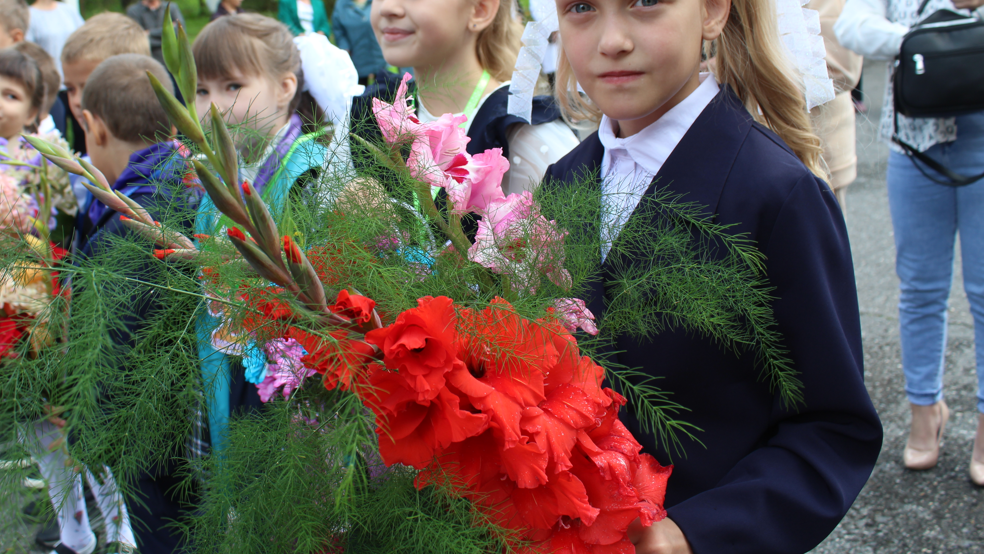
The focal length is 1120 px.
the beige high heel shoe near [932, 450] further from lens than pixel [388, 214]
yes
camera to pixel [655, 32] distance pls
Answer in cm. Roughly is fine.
Approximately 105 cm.
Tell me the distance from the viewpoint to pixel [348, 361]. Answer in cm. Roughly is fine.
Maybe 85 cm.
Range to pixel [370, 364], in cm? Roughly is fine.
Pixel [370, 364] sits about 85 cm away.
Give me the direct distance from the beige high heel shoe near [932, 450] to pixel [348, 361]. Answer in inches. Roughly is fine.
That's roughly 64 in.
